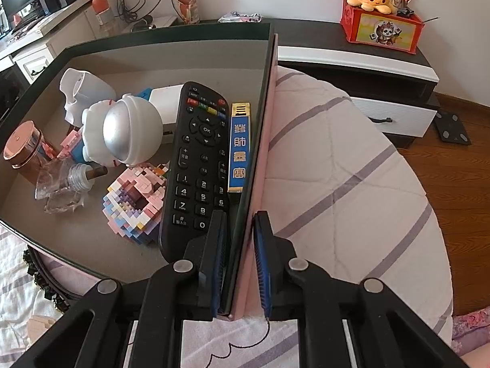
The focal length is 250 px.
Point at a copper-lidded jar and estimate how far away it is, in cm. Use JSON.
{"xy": [26, 150], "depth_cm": 15.7}
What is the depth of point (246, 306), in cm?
12.8
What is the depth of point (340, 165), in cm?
17.5
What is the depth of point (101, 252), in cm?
15.3
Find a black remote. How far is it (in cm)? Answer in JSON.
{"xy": [198, 165], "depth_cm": 15.9}
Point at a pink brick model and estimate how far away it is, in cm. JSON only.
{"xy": [134, 200], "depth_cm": 15.2}
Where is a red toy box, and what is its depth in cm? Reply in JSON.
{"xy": [364, 27], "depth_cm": 78.9}
